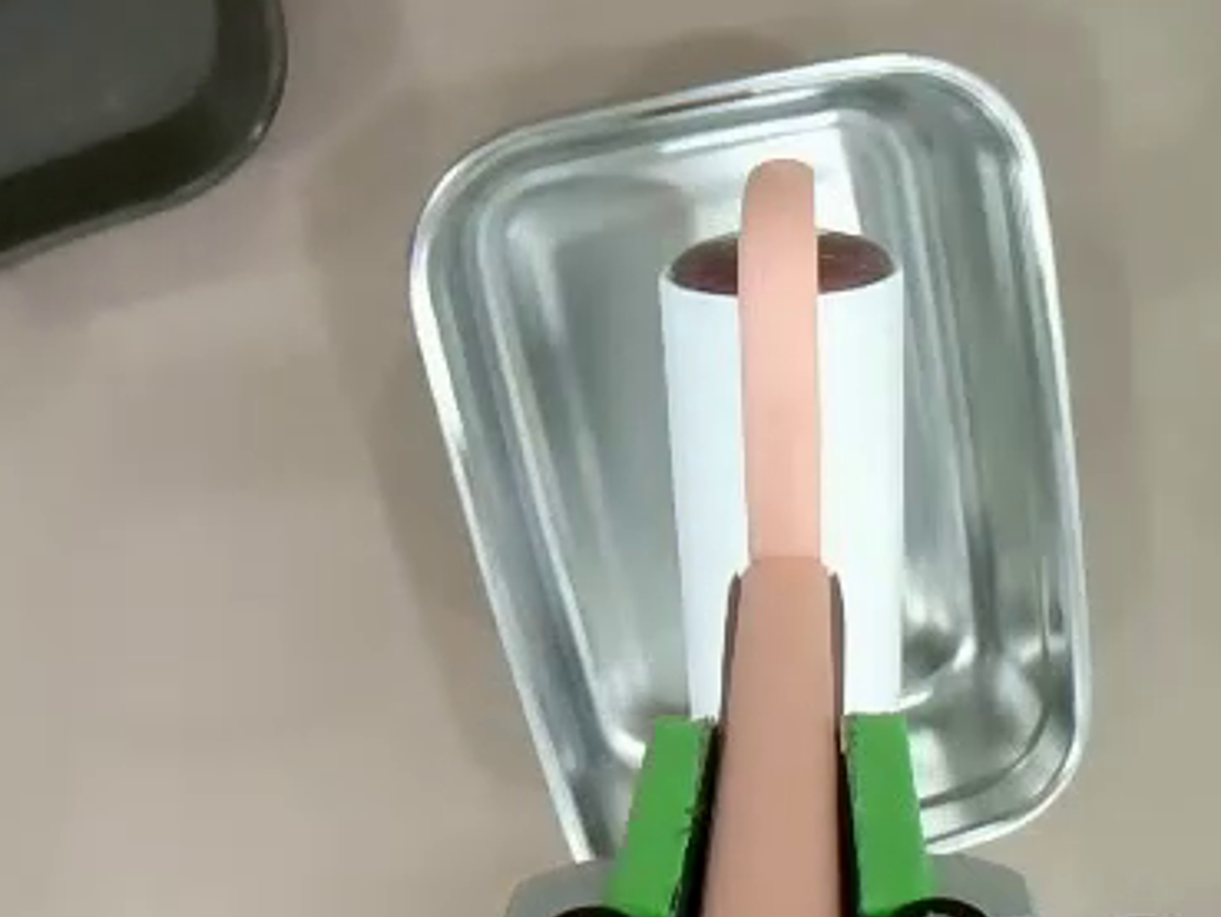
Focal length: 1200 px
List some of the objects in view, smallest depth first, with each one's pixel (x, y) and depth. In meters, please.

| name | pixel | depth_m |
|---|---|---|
| white cylinder | [861, 292] | 0.201 |
| metal tray | [537, 263] | 0.275 |

